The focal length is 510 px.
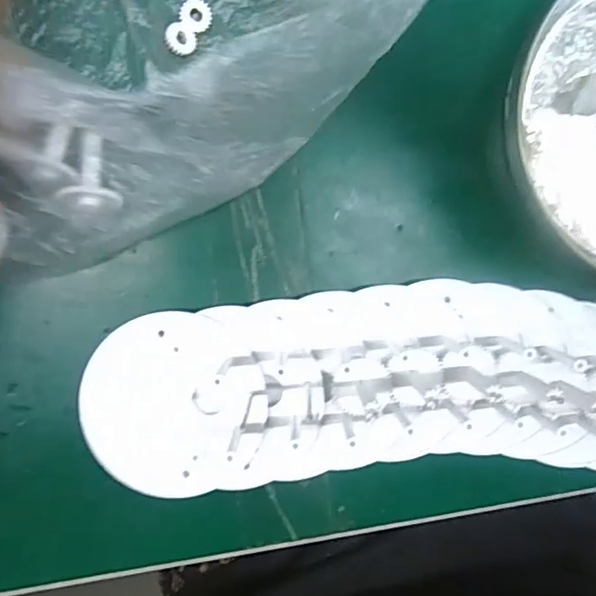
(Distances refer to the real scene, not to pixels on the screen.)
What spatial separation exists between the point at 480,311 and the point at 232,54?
123 millimetres

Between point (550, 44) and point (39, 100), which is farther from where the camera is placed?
point (550, 44)

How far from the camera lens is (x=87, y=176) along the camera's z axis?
15.8 cm

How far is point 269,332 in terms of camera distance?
178 millimetres

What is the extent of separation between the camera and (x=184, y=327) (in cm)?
17.3

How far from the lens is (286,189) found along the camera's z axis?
0.597ft

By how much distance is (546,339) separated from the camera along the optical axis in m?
0.195

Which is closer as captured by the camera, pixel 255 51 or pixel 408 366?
pixel 255 51

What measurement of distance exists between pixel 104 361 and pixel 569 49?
209mm

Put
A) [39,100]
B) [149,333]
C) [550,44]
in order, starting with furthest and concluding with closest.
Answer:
[550,44], [149,333], [39,100]

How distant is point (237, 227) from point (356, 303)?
50 millimetres

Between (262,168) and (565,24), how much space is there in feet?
0.430

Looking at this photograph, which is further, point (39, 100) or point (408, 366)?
point (408, 366)

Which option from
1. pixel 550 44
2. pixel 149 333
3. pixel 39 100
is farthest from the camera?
pixel 550 44

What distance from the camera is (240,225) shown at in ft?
0.588

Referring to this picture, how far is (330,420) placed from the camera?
0.597 feet

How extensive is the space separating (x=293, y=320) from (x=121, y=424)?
0.225ft

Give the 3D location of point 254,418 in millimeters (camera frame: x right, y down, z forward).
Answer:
(-15, 41, 176)

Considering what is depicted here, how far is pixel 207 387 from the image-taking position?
6.98 inches

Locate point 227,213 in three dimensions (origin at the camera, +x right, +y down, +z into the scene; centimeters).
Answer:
(-2.5, -3.0, 17.8)

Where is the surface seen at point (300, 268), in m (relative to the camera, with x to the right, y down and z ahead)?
(0.001, -0.011, 0.186)

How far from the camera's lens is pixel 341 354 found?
181 mm

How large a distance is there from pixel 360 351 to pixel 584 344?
0.087 metres
